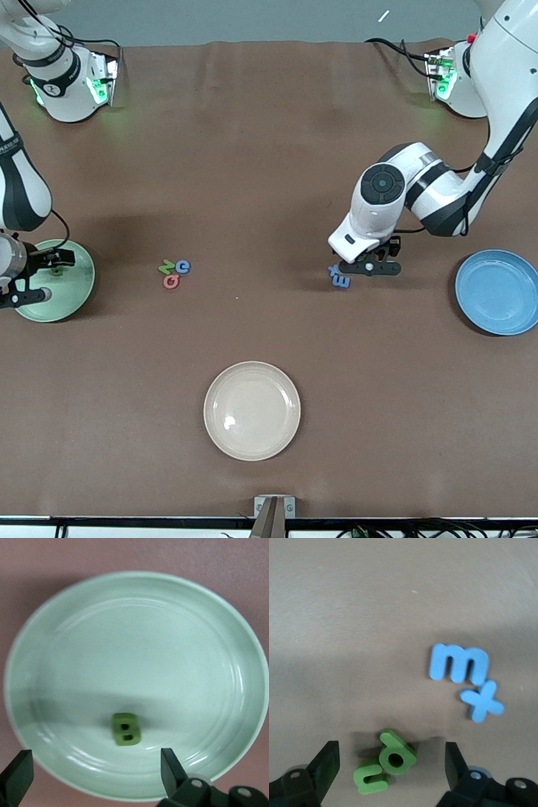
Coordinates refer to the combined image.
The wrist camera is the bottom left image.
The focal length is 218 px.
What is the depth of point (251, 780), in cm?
21.5
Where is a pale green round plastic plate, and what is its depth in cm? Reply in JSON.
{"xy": [166, 639], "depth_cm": 16.6}
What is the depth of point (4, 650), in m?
0.185
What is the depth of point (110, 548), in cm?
14.9
